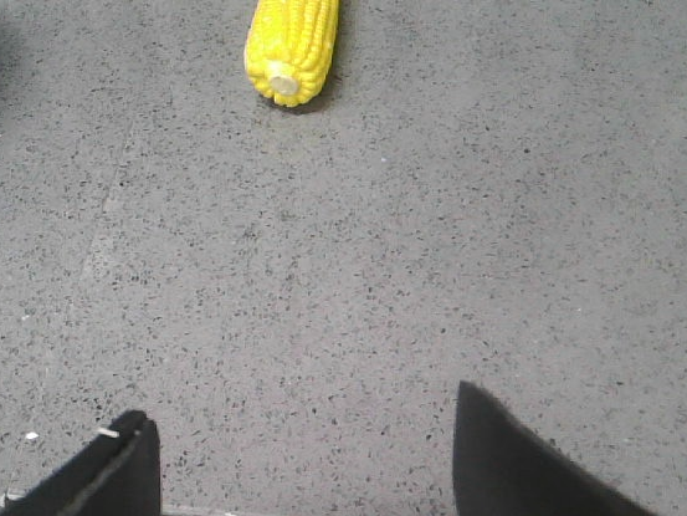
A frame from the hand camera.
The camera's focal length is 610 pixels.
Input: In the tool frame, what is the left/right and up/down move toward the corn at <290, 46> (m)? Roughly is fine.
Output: 0.01 m left, 0.07 m up.
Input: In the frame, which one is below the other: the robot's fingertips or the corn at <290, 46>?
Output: The robot's fingertips.
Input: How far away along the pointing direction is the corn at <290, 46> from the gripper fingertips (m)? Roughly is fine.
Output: 0.28 m.
